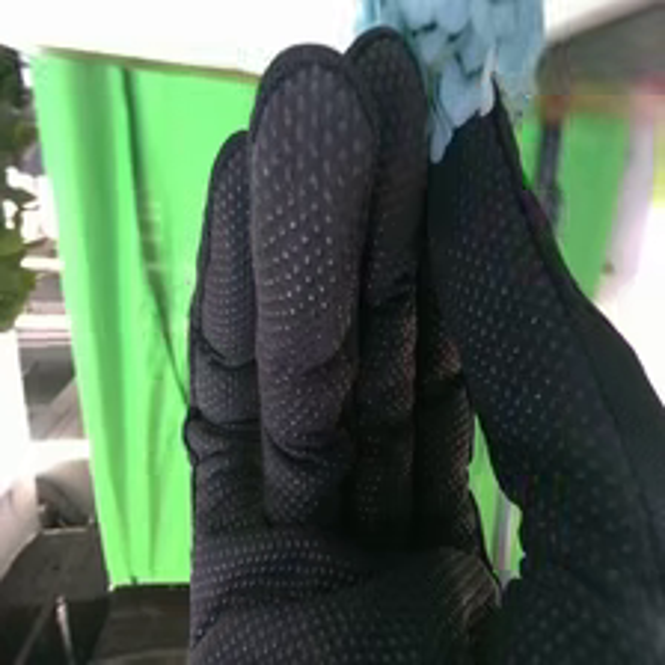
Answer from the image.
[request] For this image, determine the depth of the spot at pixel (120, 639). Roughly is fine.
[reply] 211cm
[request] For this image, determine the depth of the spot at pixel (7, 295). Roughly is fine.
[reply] 227cm
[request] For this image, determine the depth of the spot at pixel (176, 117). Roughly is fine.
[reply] 107cm
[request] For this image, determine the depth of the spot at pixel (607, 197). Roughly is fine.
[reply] 116cm
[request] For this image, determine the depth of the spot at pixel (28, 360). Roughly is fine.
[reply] 320cm
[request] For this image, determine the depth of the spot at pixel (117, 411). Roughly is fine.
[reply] 119cm
